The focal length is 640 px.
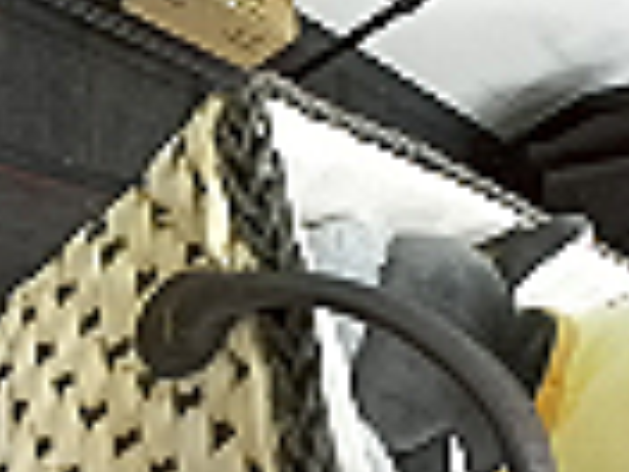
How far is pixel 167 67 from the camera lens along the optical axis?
1513 mm

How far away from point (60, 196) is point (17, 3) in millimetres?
387

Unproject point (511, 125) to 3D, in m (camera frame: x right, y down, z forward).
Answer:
(0.718, -0.406, 2.273)

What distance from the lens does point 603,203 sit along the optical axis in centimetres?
163.1

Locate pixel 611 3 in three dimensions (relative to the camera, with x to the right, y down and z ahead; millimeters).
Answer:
(822, -649, 1692)

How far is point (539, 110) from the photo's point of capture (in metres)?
2.180

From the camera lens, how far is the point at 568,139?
5.888 ft

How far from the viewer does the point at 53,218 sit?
1211 mm

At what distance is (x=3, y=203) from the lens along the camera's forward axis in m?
1.160

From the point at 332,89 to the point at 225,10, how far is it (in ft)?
2.232

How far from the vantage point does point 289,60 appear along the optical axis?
1779 mm

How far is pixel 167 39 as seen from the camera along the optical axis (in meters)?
1.486

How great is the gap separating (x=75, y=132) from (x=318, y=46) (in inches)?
30.84

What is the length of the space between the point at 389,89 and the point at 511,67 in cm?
39.0

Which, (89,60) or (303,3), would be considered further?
(303,3)

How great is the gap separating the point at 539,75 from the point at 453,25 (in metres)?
0.393

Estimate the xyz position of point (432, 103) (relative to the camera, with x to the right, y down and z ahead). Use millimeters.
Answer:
(394, -440, 2105)

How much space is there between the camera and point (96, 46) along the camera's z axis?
1.397 meters

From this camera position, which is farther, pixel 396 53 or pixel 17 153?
pixel 396 53

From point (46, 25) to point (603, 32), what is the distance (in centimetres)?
145.4
